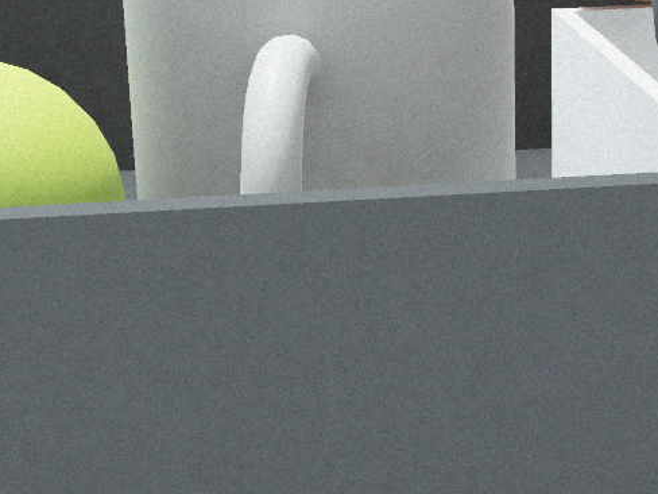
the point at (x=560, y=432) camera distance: 26cm
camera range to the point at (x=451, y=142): 33cm
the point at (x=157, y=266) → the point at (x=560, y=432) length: 6cm
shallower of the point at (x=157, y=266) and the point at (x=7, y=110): the point at (x=157, y=266)
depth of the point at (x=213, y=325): 25cm
